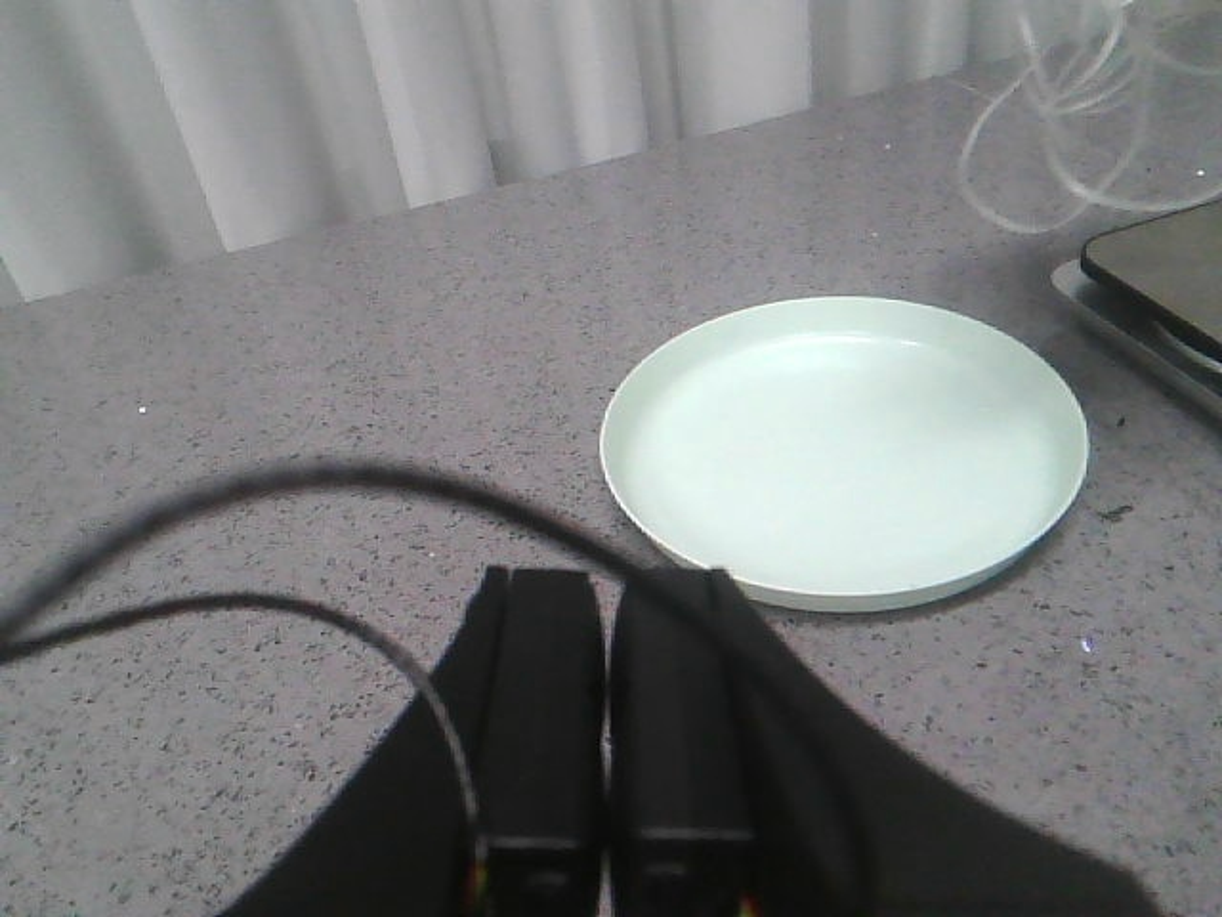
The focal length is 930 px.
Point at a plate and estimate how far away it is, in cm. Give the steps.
Pixel: (863, 453)
Edges: (602, 453), (1087, 453)
Apparent size = 1087 - 602 = 485 px
Actual size ≈ 17.7 cm
Distance from the camera = focal length × actual size / apparent size = 930 × 17.7 / 485 = 33.9 cm
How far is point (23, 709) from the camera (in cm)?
33.8
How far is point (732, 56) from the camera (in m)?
0.665
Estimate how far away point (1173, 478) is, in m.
0.344
